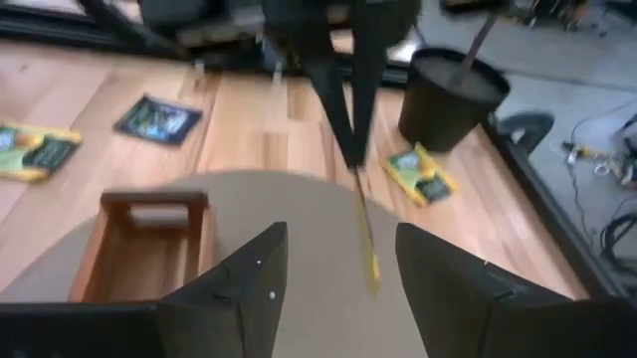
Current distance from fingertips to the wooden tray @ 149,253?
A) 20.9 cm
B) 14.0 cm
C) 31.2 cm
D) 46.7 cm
A) 20.9 cm
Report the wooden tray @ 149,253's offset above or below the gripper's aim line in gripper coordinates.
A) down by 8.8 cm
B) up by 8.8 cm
A) down by 8.8 cm
